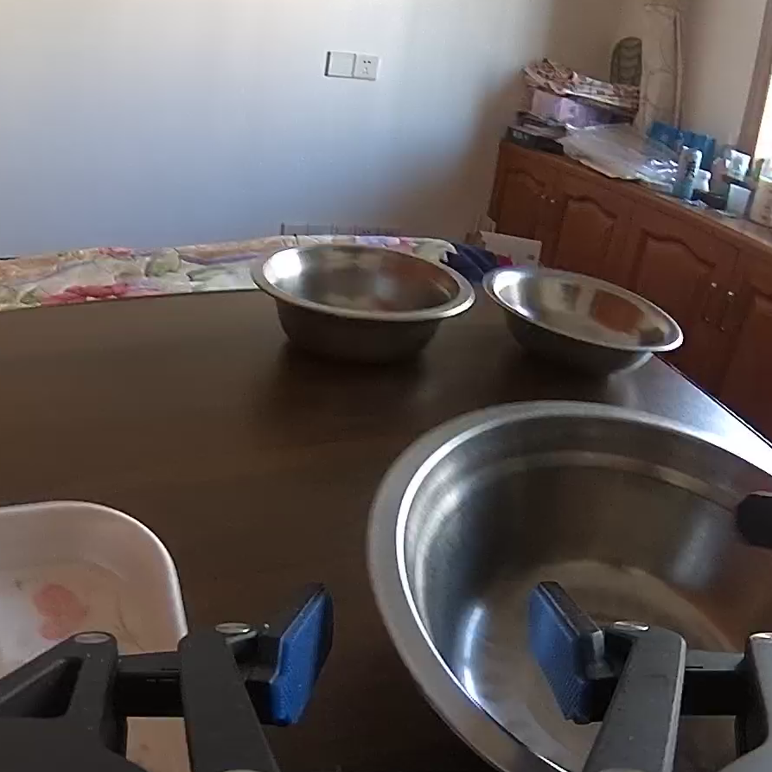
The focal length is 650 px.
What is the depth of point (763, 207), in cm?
149.1
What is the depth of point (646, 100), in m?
1.811
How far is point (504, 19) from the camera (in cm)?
186.9
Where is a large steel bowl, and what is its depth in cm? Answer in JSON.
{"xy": [335, 315], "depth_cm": 32.3}
